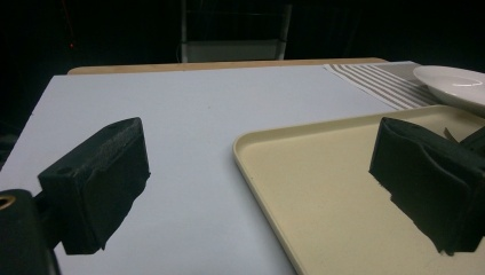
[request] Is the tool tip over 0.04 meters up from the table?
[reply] Yes
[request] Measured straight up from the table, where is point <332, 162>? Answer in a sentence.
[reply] Its height is 0.000 meters.
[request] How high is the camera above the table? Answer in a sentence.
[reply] The camera is at 0.166 meters.
